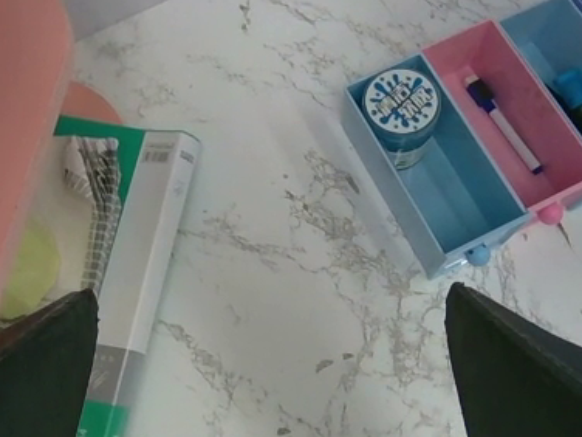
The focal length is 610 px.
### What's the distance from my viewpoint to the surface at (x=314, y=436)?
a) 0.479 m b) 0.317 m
a) 0.479 m

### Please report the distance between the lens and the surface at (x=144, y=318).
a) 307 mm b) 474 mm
b) 474 mm

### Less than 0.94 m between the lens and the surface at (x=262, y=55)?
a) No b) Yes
b) Yes

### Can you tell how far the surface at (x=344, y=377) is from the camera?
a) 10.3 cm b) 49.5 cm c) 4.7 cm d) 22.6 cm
b) 49.5 cm

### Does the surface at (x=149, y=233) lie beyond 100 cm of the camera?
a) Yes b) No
b) No

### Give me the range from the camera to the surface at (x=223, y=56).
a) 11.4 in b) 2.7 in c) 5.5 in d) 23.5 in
d) 23.5 in

